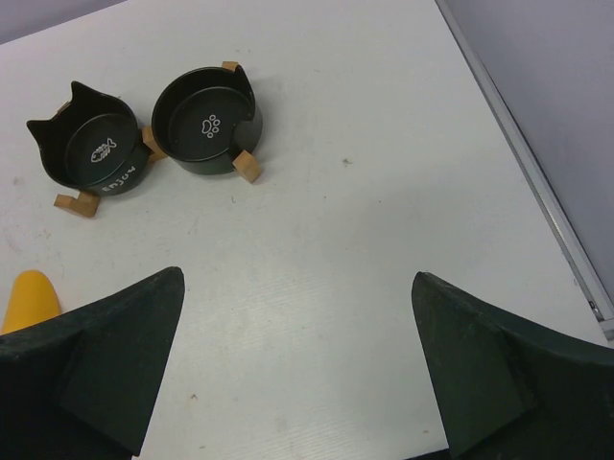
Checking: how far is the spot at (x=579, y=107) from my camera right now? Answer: 36.6cm
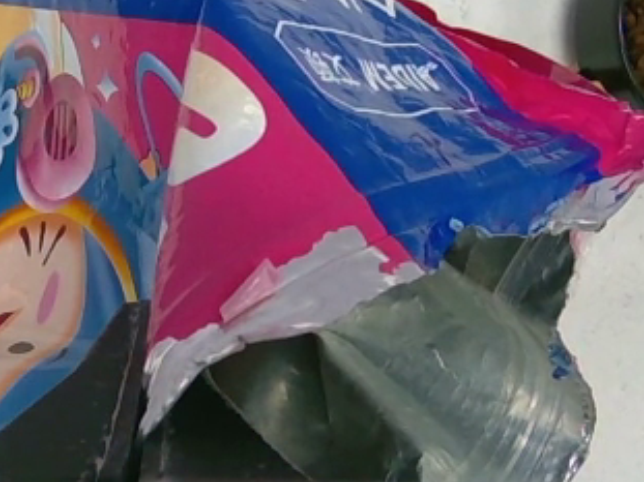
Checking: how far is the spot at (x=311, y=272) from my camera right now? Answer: 11.7cm
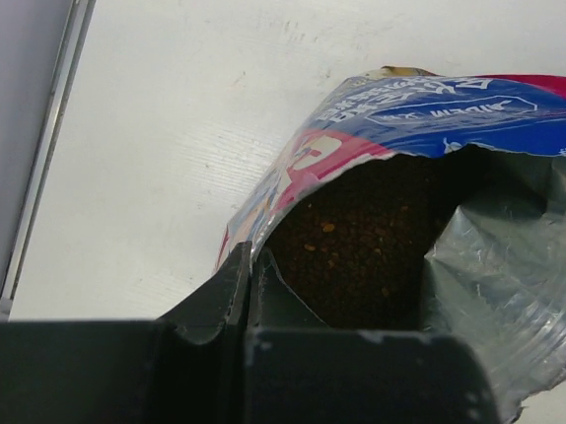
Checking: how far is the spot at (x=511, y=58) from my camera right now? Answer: 44.0cm
